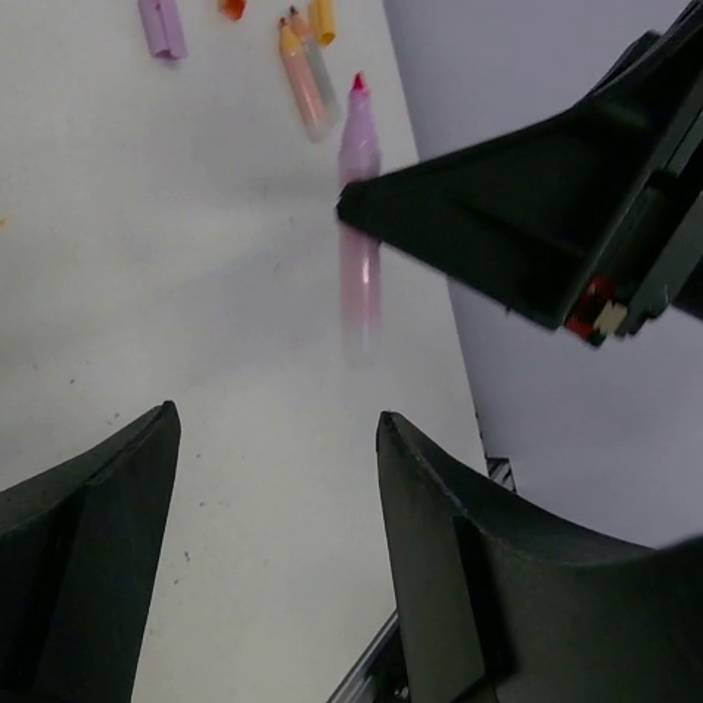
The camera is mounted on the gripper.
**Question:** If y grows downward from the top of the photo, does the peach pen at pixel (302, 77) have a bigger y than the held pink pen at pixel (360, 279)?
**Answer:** no

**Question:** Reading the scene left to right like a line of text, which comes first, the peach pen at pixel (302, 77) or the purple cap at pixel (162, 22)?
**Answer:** the purple cap

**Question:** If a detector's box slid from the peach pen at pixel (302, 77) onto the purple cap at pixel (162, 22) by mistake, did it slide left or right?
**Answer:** left

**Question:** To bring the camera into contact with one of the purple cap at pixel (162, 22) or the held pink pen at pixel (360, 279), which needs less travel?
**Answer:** the held pink pen

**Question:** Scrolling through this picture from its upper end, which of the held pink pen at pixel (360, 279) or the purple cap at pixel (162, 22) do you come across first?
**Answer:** the purple cap

